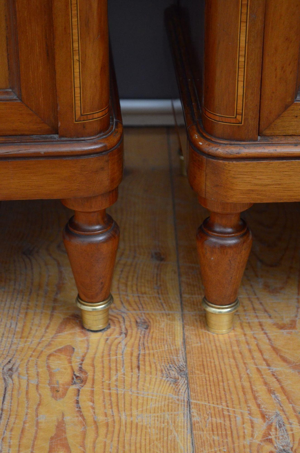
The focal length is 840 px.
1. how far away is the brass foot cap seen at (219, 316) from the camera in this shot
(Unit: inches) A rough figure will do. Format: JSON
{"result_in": 32}
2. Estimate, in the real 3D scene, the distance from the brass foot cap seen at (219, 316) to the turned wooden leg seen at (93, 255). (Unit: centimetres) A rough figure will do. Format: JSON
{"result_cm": 14}
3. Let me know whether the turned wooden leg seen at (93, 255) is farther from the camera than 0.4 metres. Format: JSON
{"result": true}
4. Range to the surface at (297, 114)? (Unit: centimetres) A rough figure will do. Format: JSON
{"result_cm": 72}
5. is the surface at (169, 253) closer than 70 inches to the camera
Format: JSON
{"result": true}
